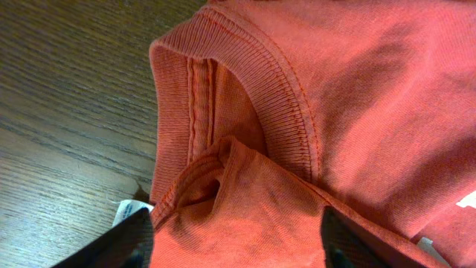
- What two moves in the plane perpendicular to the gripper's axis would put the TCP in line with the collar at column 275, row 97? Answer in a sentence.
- Go 1.7 cm right and 4.0 cm up.
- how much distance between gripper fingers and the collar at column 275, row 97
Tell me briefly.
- 5.4 cm, roughly.
